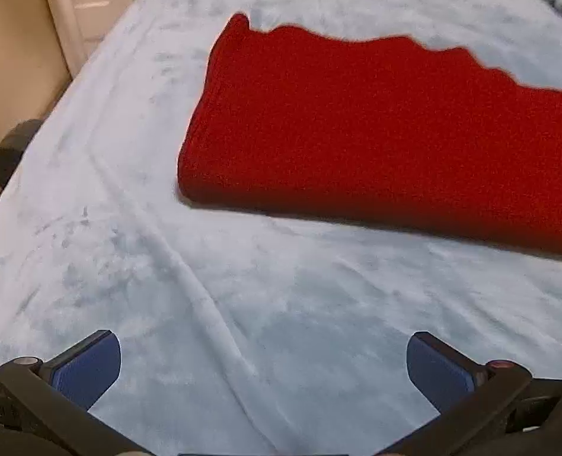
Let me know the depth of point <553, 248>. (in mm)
about 366 millimetres
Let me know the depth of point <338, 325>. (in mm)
about 319 millimetres
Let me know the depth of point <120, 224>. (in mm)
about 368 millimetres
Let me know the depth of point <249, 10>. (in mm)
about 631 millimetres
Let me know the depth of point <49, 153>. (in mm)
about 429 millimetres
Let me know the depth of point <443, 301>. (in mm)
about 338 millimetres
